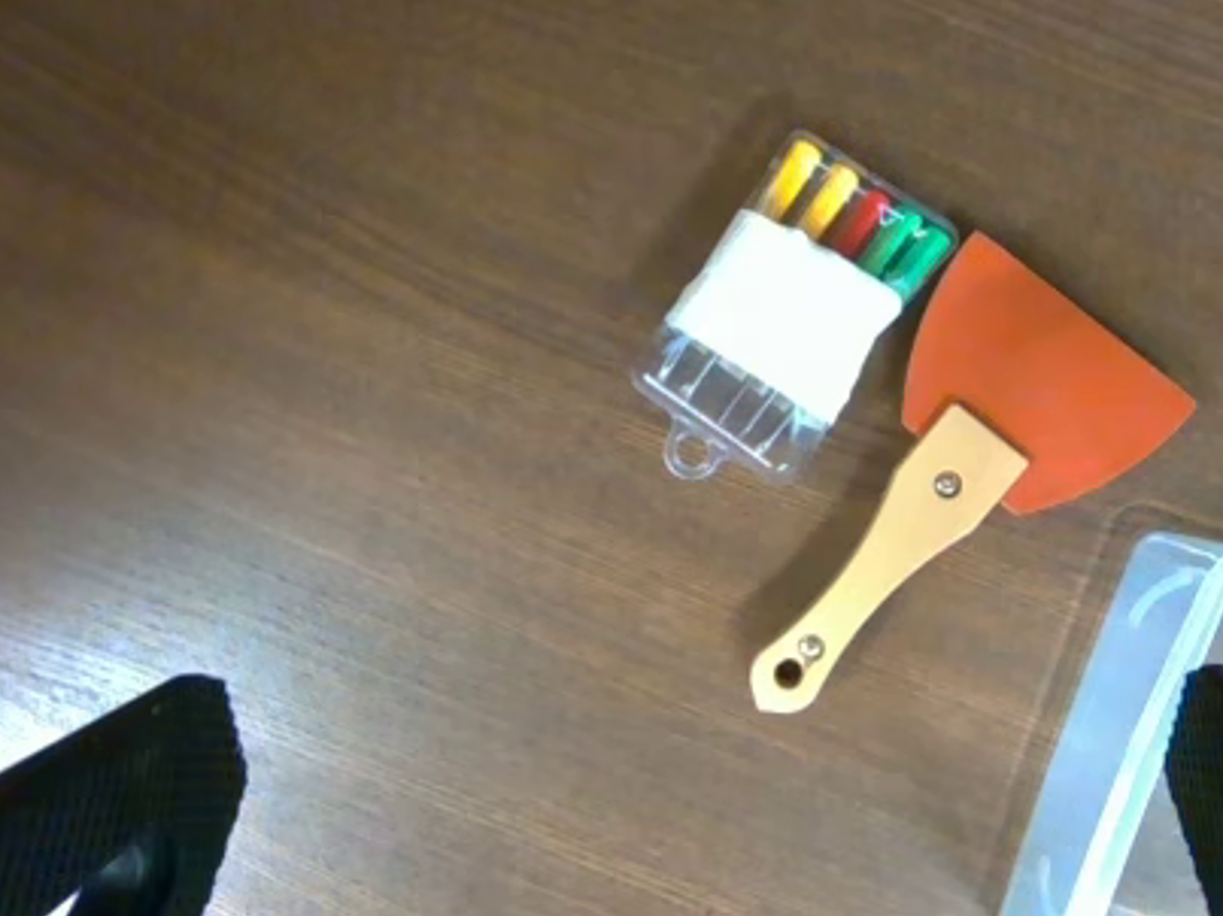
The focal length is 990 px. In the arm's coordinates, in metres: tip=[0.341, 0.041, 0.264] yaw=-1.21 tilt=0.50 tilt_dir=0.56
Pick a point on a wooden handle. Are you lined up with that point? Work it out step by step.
Wooden handle: pixel (963, 465)
Spot straight below the gripper: (787, 495)
Offset right in the picture ≈ 0.063 m
Offset up in the picture ≈ 0.014 m
Picture right, in the arm's axes = (cos(yaw), sin(yaw)) = (cos(-1.21), sin(-1.21)) = (0.353, -0.936)
Picture up, in the arm's axes = (-sin(yaw), cos(yaw)) = (0.936, 0.353)
Move = offset right · picture right + offset up · picture up = 0.063 · (0.353, -0.936) + 0.014 · (0.936, 0.353) = (0.035, -0.054) m
Goal = tip + move = (0.341, 0.041) + (0.035, -0.054) = (0.376, -0.013) m
Distance to move = √(0.035² + (-0.054)²) = 0.064 m
Lined up (within 0.02 m)? 0.064 ≥ 0.02, so no
